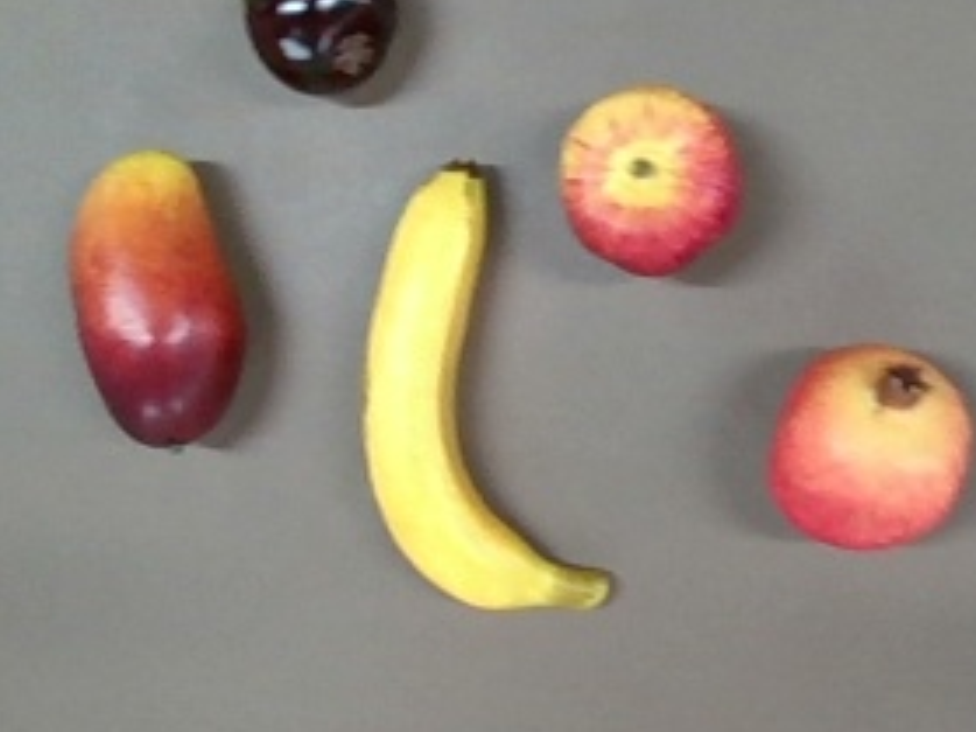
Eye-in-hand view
Q: Which of the banana or the dark purple fruit near [316, 8] survives longer if the picture is cropped upward from its bottom?
A. the dark purple fruit B. the banana
A: A
Q: If a push sent the banana sliding away from the apple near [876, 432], which direction would it head from the camera's viewpoint, left or right?
A. right B. left
A: B
Q: If a horizontal line swept down the image from its top edge, which would it touch first, the dark purple fruit near [316, 8] or the apple?
A. the apple B. the dark purple fruit
A: B
Q: Suppose each object is pasted where the other one was. Is the apple now to the left or right of the banana?
A. left B. right
A: A
Q: If a pan meant to centre the dark purple fruit near [316, 8] went the right way but far too far, which edge of the view would the dark purple fruit near [316, 8] drift toward, right or left?
A. right B. left
A: A
Q: If you kept only the pixel columns with index above width / 2, would the dark purple fruit near [316, 8] still be visible?
A. no B. yes
A: A
